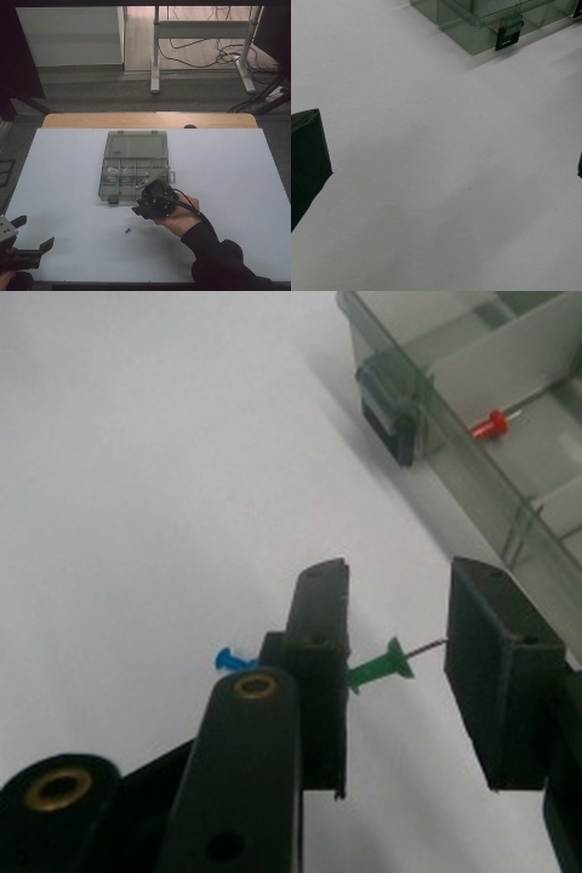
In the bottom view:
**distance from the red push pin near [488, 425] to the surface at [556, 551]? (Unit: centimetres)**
7.0 centimetres

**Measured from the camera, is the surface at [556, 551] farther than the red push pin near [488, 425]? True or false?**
false

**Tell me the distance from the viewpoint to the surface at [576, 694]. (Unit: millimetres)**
64 millimetres

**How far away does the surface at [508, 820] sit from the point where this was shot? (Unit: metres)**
0.134 metres

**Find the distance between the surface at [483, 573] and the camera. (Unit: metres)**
0.090 metres

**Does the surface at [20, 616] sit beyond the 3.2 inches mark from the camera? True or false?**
true

